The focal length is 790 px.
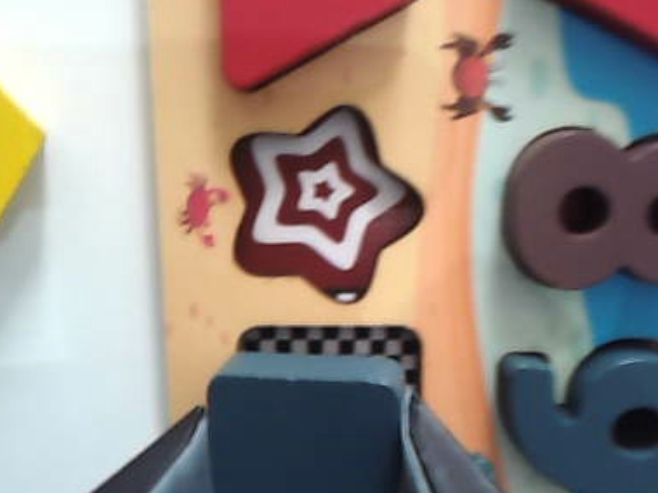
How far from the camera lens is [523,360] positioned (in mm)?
142

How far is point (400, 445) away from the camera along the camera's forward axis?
110mm

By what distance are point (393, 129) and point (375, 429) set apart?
5.5cm

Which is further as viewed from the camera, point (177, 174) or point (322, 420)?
point (177, 174)

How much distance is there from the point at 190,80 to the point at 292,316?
0.045m

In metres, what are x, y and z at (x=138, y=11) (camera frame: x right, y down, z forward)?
(-0.033, -0.040, 0.139)

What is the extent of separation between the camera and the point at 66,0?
0.453 ft

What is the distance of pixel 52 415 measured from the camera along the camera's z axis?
0.147 m

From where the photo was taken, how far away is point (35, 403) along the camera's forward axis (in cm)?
14.7

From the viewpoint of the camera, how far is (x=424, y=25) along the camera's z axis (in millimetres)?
137

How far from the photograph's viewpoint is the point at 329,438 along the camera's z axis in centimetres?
11.1

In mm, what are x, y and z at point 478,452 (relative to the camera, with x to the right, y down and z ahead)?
(28, 39, 147)

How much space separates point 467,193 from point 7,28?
3.30 inches

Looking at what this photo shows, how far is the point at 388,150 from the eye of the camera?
141mm

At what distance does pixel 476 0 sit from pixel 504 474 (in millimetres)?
87

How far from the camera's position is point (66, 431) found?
14.8 centimetres

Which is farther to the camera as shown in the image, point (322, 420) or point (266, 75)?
point (266, 75)

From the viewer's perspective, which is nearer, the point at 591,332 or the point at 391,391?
the point at 391,391

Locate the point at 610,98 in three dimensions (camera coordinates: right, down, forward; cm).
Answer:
(5.0, -2.6, 14.0)

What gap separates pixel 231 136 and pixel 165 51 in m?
0.018

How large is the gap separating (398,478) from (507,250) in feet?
0.164
